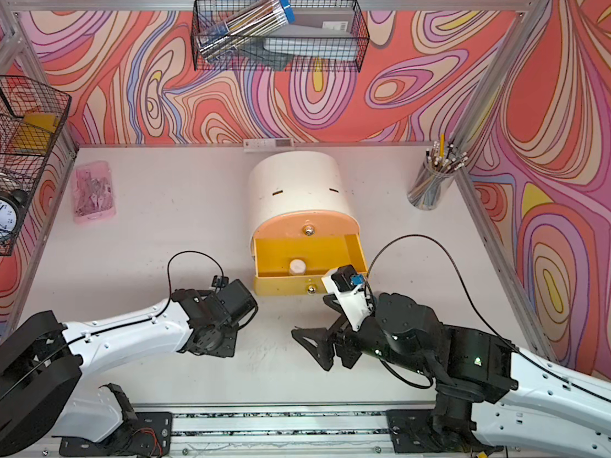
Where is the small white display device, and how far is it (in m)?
(249, 145), 1.214 m
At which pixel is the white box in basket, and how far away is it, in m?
(312, 33), 0.901 m
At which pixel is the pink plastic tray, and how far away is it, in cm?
(94, 201), 107.3 cm
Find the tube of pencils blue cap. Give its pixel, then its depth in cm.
(230, 33), 81.5 cm
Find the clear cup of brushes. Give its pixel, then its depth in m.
(432, 181), 1.004 m
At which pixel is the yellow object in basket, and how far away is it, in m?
(34, 134), 0.796 m
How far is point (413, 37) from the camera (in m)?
1.01
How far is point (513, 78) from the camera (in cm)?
101.3
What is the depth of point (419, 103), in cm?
115.4
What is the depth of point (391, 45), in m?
1.03
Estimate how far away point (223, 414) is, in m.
0.78
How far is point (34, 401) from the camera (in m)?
0.41
